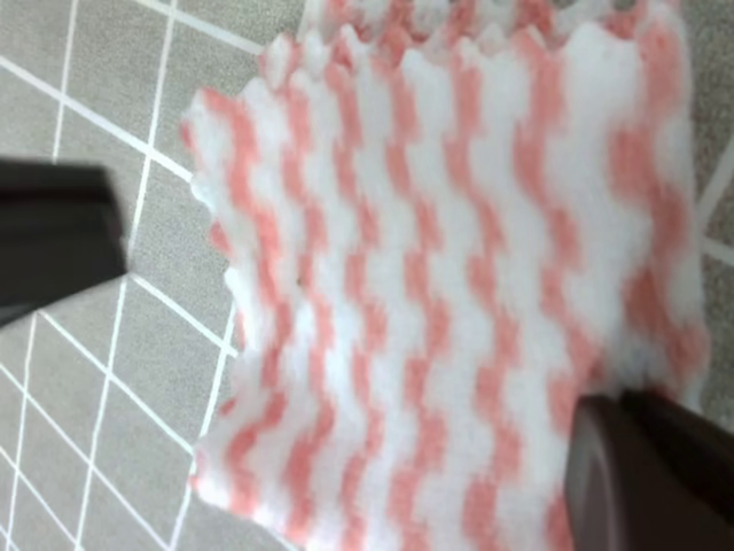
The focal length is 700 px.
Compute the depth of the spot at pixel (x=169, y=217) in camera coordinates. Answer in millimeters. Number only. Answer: 202
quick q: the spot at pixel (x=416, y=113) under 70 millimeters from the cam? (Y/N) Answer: N
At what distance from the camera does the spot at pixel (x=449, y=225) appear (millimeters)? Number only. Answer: 143
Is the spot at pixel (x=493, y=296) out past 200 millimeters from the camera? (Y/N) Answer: N
